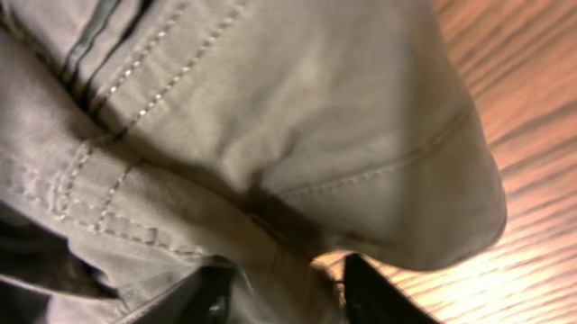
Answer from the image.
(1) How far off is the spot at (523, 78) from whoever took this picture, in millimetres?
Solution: 104 mm.
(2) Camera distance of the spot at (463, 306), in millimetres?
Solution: 144 mm.
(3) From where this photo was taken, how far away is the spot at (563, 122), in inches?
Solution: 4.2 in.
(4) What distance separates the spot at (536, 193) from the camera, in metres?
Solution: 0.117 m.
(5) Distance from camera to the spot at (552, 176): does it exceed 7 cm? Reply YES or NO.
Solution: YES.
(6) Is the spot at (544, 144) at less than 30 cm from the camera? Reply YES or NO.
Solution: YES.
